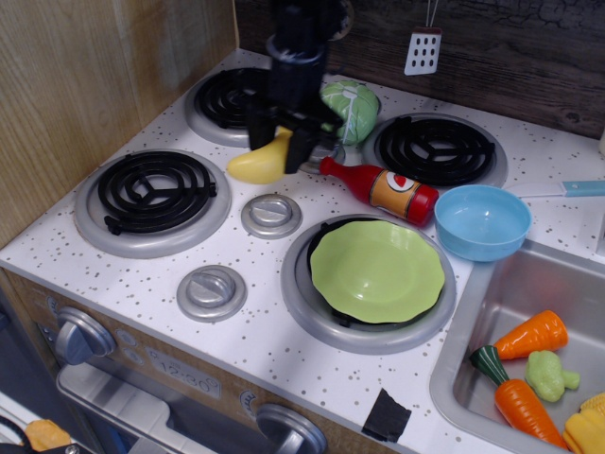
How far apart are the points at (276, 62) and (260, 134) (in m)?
0.076
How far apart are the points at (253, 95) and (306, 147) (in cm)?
6.1
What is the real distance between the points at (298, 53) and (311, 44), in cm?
1.1
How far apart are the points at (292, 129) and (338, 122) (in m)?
0.044
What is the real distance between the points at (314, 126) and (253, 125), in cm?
5.3
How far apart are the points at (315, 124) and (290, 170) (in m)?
0.051
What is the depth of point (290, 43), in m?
0.412
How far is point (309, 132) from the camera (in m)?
0.453
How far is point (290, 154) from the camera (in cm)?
47.5
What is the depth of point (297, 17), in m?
0.396
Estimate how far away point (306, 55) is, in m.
0.414
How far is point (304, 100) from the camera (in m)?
0.455
